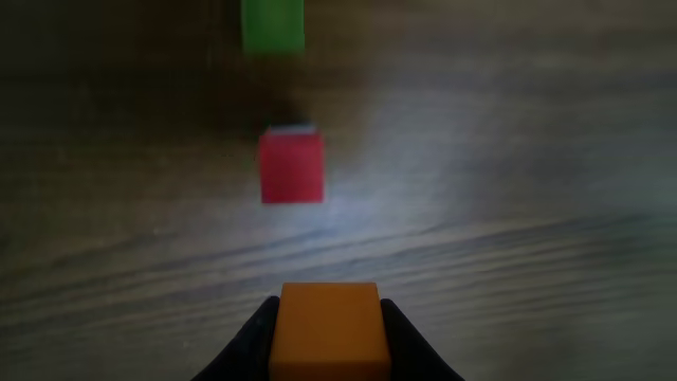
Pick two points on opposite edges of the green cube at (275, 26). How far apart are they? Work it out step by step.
Real size: about 2.6 cm
Endpoints: (241, 26), (304, 26)
Apparent size = 304 - 241 = 63 px
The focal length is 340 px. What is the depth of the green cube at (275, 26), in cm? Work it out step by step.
Distance from the camera = focal length * real size / apparent size = 340 * 2.6 / 63 = 14.0 cm
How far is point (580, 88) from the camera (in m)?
0.192
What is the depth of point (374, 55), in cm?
17.6
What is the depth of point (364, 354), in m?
0.075
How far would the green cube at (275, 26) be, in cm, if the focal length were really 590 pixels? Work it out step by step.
Distance from the camera = focal length * real size / apparent size = 590 * 2.6 / 63 = 24.3 cm
